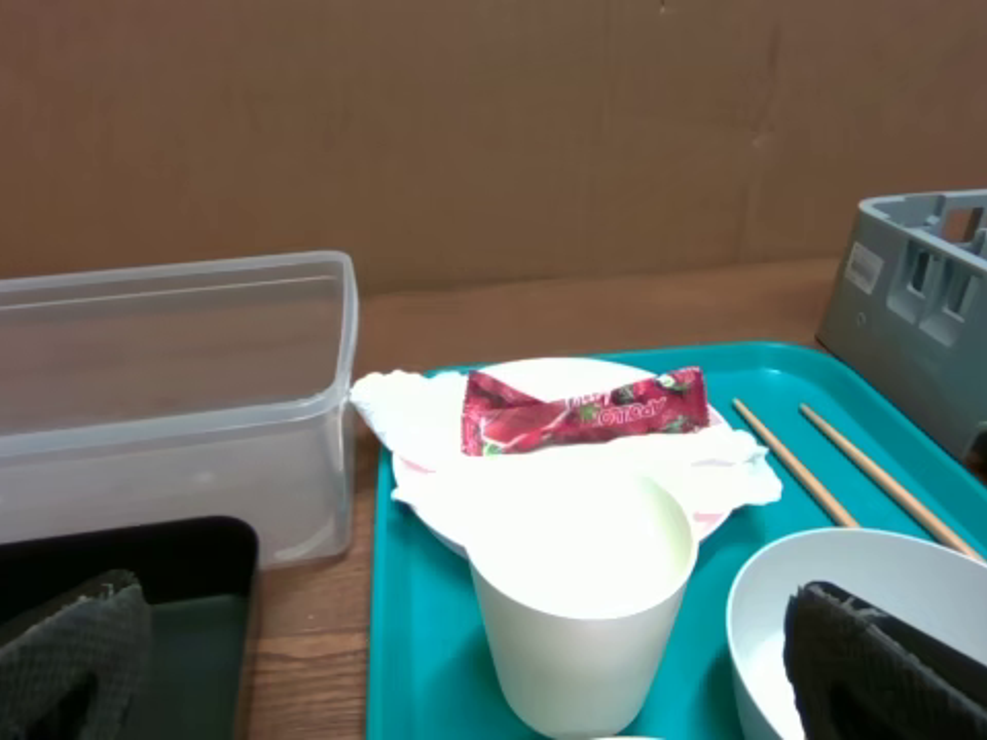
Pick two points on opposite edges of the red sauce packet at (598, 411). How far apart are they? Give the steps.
Actual size ≈ 13.2 cm
Endpoints: (463, 414), (705, 409)
Size in pixels = sqrt((705 - 463)^2 + (414 - 409)^2) = 242 px
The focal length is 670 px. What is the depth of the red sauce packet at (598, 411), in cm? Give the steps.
Depth = focal length * actual size / size in pixels = 670 * 13.2 / 242 = 36.5 cm
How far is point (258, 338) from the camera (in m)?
0.442
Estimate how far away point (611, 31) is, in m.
0.529
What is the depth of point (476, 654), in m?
0.277
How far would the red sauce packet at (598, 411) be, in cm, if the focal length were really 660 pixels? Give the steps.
Depth = focal length * actual size / size in pixels = 660 * 13.2 / 242 = 36.0 cm
